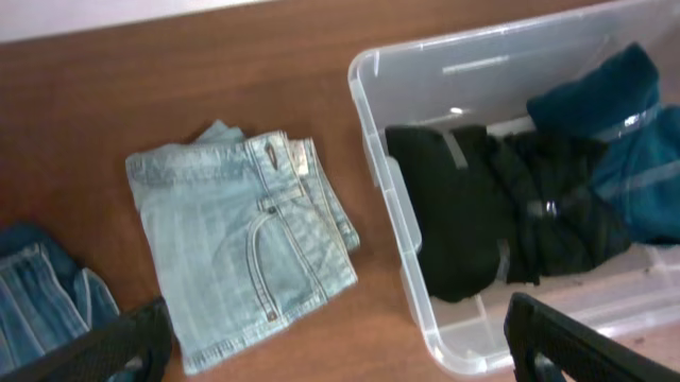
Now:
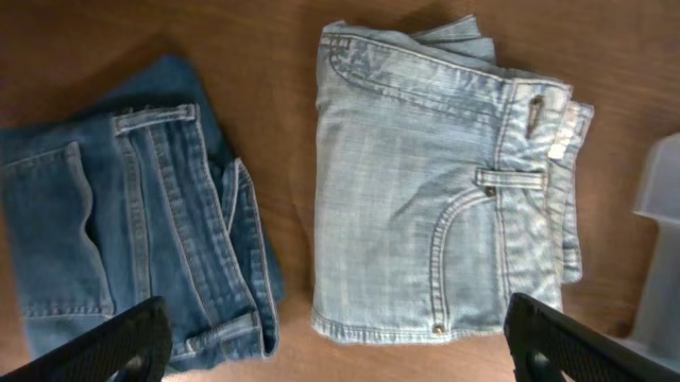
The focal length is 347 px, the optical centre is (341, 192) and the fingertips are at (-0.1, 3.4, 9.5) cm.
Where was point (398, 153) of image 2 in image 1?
[201, 214]
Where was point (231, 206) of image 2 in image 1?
[86, 304]
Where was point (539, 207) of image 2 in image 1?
[306, 206]
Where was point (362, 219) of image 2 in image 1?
[190, 266]
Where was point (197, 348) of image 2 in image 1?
out of view
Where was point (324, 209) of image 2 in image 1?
[160, 272]
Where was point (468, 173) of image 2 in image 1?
[252, 206]
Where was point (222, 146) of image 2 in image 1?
[74, 270]
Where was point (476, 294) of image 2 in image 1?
[292, 281]
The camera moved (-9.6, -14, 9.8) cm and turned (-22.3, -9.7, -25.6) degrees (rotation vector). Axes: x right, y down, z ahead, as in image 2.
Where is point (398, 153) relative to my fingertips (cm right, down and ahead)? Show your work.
Match in image 1: (201, 214)
Lens distortion: small
With the camera's turn undone = (201, 214) rotated by (22.3, 9.7, 25.6) degrees = (291, 28)
Shift in y = 28 - 153 = -125 px
Pixels from centre = 28 - 192 = -164 px
Depth = (focal length × move down - pixels from centre × move ahead) / shift = (347 × (-14) - (-164) × 9.8) / (-125) = (-4858 - (-1607.2)) / (-125) = -3250.8 / (-125) = 26.0 cm
Right of the camera = (x - centre x) × depth / focal length = (398 - 341) × 26.0 / 347 = 4.3 cm
Down from the camera = (y - centre y) × depth / focal length = (153 - 192) × 26.0 / 347 = -2.9 cm
Offset = (right, down, depth) - fingertips = (4.3, -2.9, 26.0) - (-0.1, 3.4, 9.5) = (4.4, -6.3, 16.5) cm
Between the fingers? no
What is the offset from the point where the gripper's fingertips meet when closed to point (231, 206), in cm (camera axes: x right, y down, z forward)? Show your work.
Match in image 1: (86, 304)
Lens distortion: small
With the camera's turn undone = (86, 304) rotated by (22.3, 9.7, 25.6) degrees = (172, 68)
Shift in y = 68 - 206 = -138 px
Pixels from centre = 68 - 192 = -124 px
Depth = (focal length × move down - pixels from centre × move ahead) / shift = (347 × (-14) - (-124) × 9.8) / (-138) = (-4858 - (-1215.2)) / (-138) = -3642.8 / (-138) = 26.4 cm
Right of the camera = (x - centre x) × depth / focal length = (231 - 341) × 26.4 / 347 = -8.4 cm
Down from the camera = (y - centre y) × depth / focal length = (206 - 192) × 26.4 / 347 = 1.1 cm
Offset = (right, down, depth) - fingertips = (-8.4, 1.1, 26.4) - (-0.1, 3.4, 9.5) = (-8.3, -2.3, 16.9) cm
Between the fingers? no
